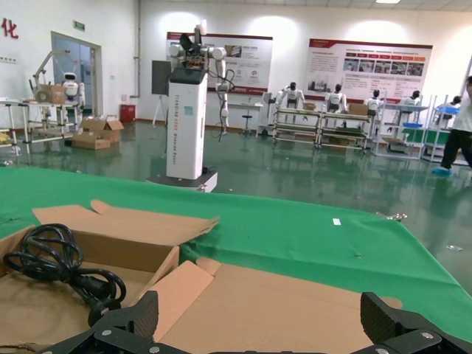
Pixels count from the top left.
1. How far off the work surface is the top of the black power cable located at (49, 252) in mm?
68
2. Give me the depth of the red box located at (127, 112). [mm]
6921
